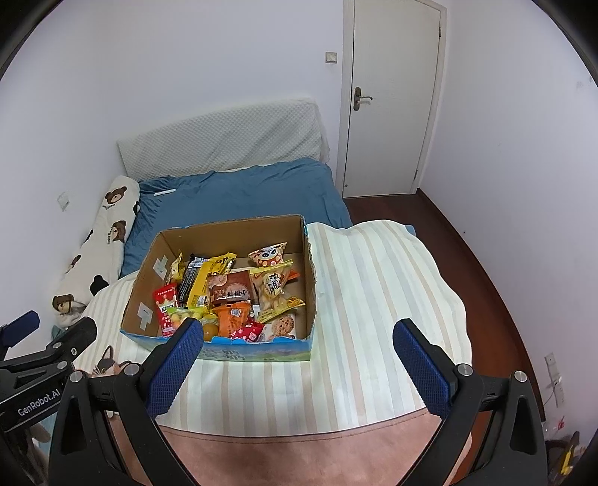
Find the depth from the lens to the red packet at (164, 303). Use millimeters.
443 millimeters
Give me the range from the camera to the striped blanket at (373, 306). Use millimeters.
458 millimeters
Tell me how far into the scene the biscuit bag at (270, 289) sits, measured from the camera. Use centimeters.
42.8 centimeters
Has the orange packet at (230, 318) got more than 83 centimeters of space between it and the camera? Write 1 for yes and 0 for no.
0
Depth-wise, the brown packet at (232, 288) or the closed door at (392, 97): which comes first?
the brown packet
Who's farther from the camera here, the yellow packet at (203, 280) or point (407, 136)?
point (407, 136)
